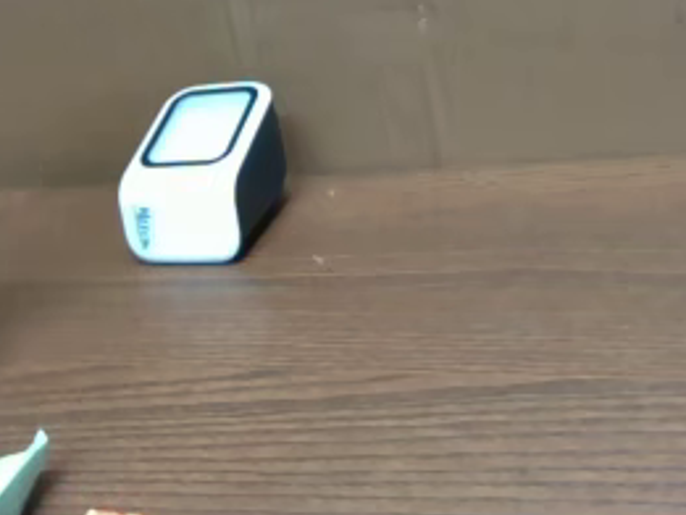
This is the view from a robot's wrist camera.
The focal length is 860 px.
(1) how far past the spot at pixel [458, 253] is the spot at pixel [248, 43], depth-wise
Answer in cm. Just the number.
Solution: 12.7
(2) So how far away from us is the spot at pixel [77, 151] in this picture? Answer in cm. Just the number.
Solution: 76.7
(3) Could you estimate how far the spot at pixel [237, 503] is from the camera? Answer in cm. Just the number.
Solution: 37.6
(4) Would you say the spot at pixel [88, 248] or the spot at pixel [477, 361] is farther from the camera?
Solution: spot at pixel [88, 248]
(5) distance camera the spot at pixel [495, 53]
Answer in cm. Just the number.
Solution: 59.5
(6) Let me check the distance from the spot at pixel [495, 53] to the spot at pixel [248, 43]. Answer in cm. Just the number.
Solution: 19.3
